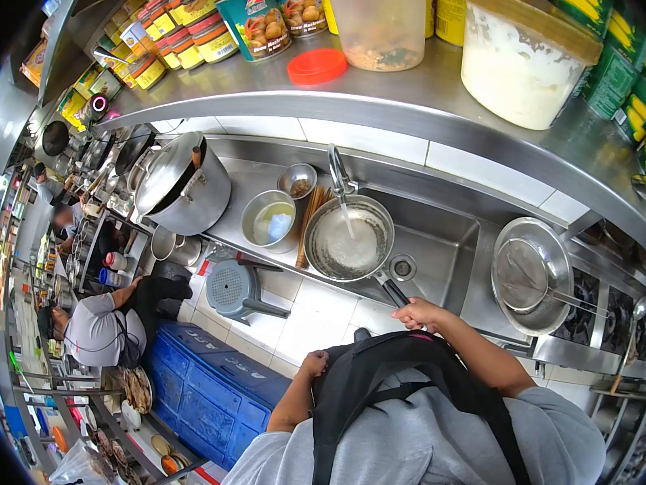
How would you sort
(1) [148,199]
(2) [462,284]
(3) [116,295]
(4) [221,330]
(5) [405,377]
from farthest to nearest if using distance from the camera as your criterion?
(4) [221,330] > (3) [116,295] > (2) [462,284] > (1) [148,199] > (5) [405,377]

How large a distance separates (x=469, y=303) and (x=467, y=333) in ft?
0.887

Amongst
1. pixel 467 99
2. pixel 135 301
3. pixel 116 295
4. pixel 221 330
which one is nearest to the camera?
pixel 467 99

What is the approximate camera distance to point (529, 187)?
1.776 feet

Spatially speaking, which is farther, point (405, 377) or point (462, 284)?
point (462, 284)

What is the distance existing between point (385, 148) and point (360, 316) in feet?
3.533

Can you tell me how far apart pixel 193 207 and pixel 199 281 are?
4.064 feet

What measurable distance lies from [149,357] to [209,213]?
102.0 centimetres

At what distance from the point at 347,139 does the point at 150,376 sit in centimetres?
160.9

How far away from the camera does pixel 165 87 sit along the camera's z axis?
0.398m

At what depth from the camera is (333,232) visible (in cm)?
81.3

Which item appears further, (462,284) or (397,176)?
(462,284)

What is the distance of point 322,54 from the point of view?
0.696ft

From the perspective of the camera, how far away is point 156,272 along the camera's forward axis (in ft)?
6.127

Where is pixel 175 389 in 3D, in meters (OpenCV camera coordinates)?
(-0.852, 0.822, 1.045)

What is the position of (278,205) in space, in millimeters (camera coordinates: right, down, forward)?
(-162, -133, 893)

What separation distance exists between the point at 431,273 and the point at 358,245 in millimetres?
397

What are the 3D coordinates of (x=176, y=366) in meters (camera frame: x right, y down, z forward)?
(-0.832, 0.680, 1.087)

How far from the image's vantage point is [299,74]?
0.221 metres

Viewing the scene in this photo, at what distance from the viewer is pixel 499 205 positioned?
2.059ft

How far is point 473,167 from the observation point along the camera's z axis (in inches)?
24.14

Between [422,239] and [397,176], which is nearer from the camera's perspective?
[397,176]

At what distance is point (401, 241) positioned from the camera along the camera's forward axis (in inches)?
41.68
